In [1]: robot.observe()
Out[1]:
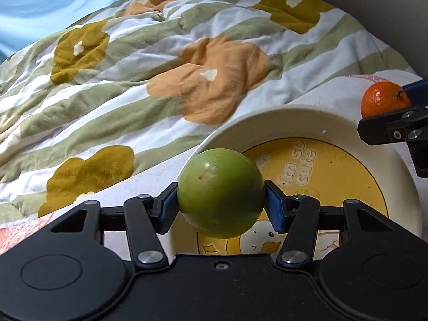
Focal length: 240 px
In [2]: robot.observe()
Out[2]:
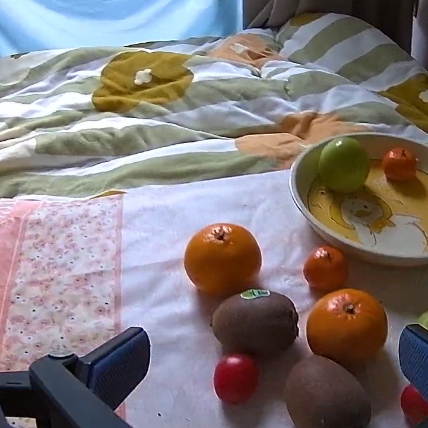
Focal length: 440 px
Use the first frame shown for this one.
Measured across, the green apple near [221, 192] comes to 49 millimeters.
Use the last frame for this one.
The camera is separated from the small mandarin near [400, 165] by 459 millimeters.
